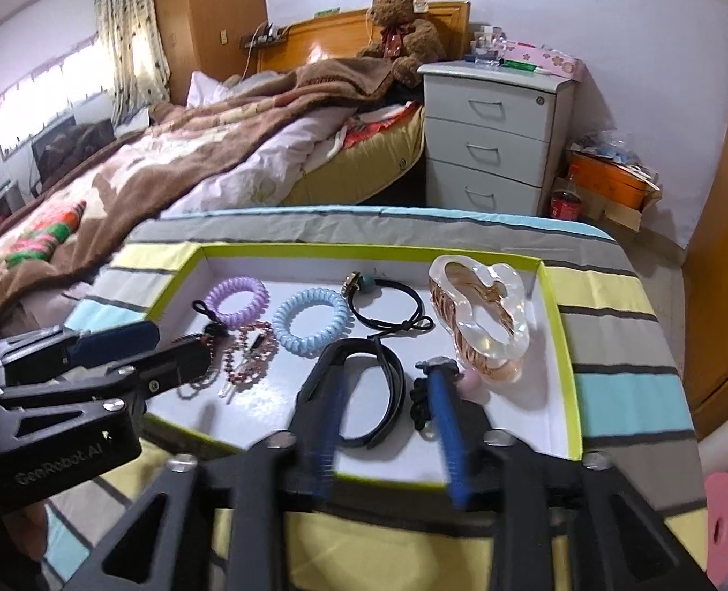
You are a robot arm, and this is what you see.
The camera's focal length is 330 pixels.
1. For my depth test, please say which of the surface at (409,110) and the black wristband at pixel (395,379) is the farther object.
The surface at (409,110)
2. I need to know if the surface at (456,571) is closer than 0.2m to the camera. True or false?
True
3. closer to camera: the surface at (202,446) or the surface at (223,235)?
The surface at (202,446)
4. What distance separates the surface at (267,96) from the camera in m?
About 1.089m
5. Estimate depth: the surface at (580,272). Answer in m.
About 0.233m
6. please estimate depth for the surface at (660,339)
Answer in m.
About 0.173m
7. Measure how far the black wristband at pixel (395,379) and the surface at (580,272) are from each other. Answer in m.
About 0.184m
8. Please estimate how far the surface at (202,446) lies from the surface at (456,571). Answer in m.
About 0.156m
